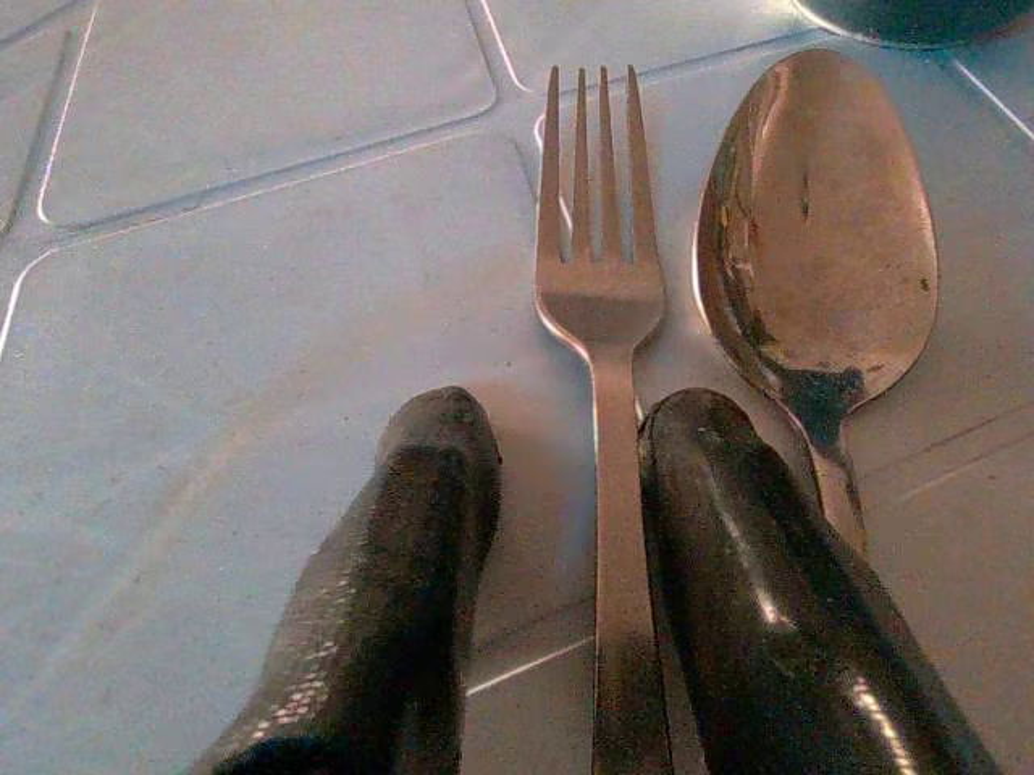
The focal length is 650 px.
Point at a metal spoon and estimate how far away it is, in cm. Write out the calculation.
Position in the image: (816, 226)
Edge pixels: (698, 290), (937, 290)
Size in the image = 937 − 698 = 239 px
True size ≈ 4.0 cm
Distance = focal length × true size / size in the image = 650 × 4.0 / 239 = 10.9 cm
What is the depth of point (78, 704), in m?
0.09
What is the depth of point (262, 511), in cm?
9.7
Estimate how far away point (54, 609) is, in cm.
9.1
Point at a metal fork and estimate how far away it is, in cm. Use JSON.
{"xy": [598, 291], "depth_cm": 11.4}
